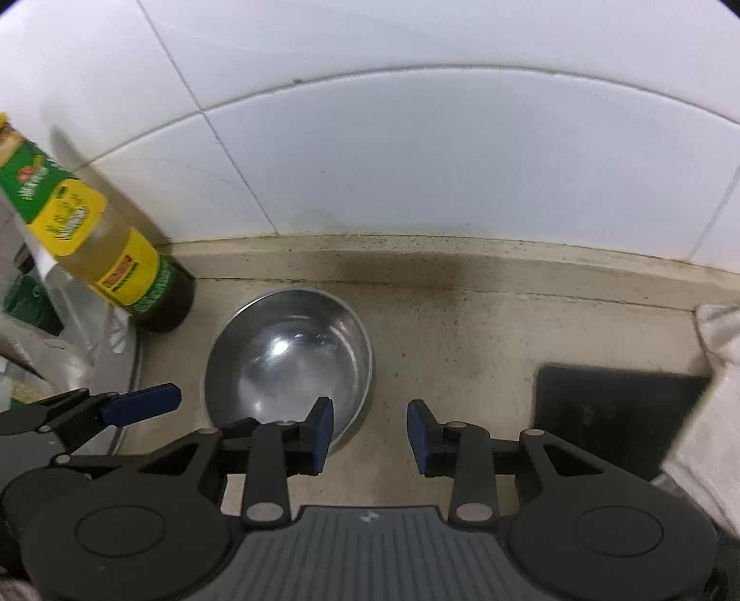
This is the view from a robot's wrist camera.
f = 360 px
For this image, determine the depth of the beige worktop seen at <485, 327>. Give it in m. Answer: 0.250 m
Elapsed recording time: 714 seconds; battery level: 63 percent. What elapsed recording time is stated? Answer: The stated elapsed recording time is 714 seconds.
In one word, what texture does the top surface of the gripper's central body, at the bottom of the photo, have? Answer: Ridged
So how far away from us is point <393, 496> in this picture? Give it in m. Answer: 0.204 m
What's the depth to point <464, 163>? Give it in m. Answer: 0.189 m
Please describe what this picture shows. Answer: A robotic gripper with two jaws is positioned above a kitchen counter that holds an empty metal bowl, a bottle with labels, a dark flat object and a piece of cloth.
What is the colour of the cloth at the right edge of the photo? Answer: White or off-white
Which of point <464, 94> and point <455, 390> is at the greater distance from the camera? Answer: Point <455, 390>
